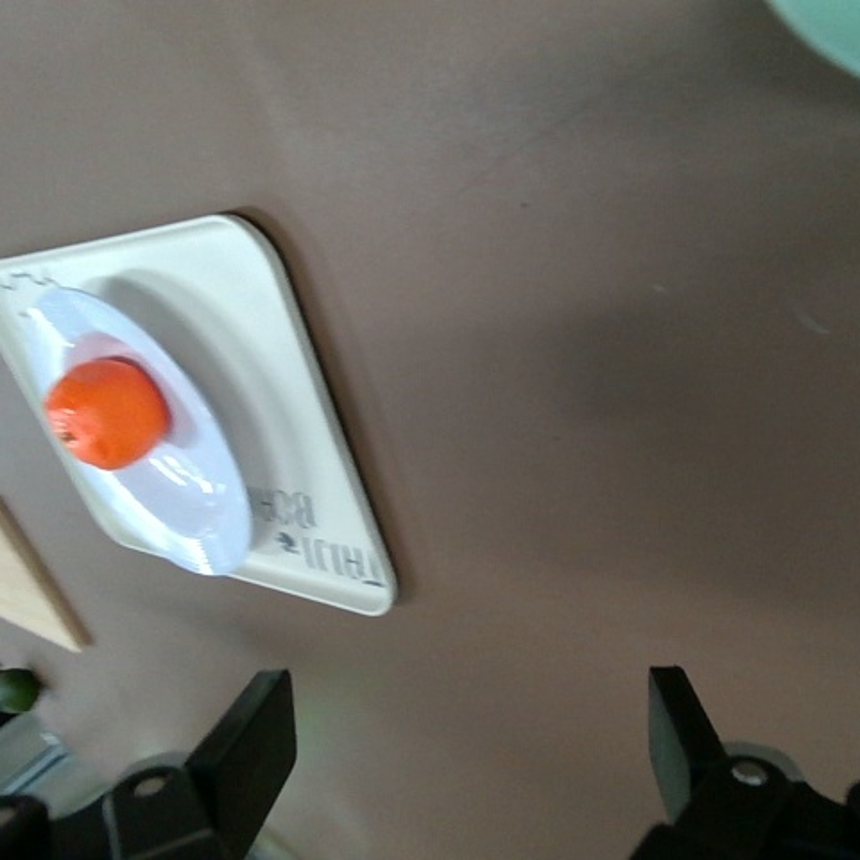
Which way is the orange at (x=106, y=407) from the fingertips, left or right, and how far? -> left: 26.1 cm
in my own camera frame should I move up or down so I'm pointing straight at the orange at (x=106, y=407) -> up
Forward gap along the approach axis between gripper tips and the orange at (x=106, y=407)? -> 30.4 cm
